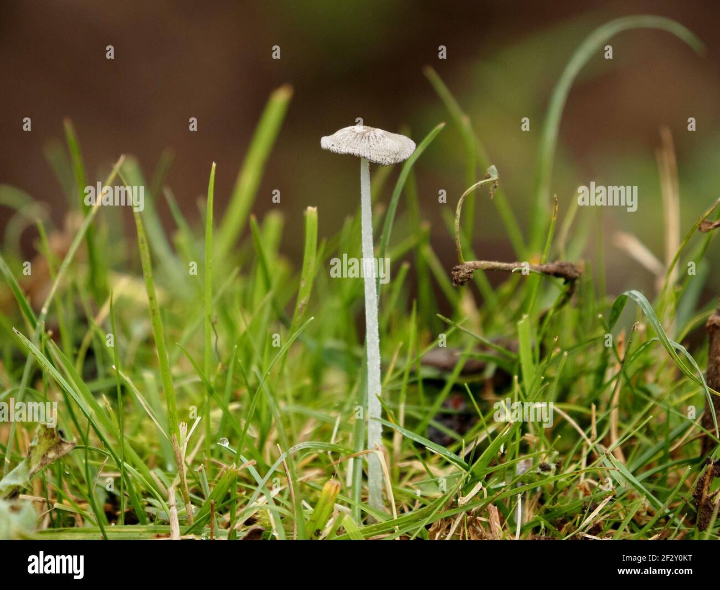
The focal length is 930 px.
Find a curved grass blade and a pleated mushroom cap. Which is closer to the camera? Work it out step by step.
Curved grass blade: at (562, 96), depth ≈ 26.3 cm
Pleated mushroom cap: at (369, 144), depth ≈ 18.1 cm
Comparison: 18.1 < 26.3
Closer to the camera: pleated mushroom cap
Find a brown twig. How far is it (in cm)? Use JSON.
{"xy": [513, 267], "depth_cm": 19.5}
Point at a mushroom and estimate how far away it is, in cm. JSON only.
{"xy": [383, 156], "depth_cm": 18.1}
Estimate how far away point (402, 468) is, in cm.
22.3
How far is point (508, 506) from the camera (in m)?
0.20
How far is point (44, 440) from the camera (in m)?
0.19
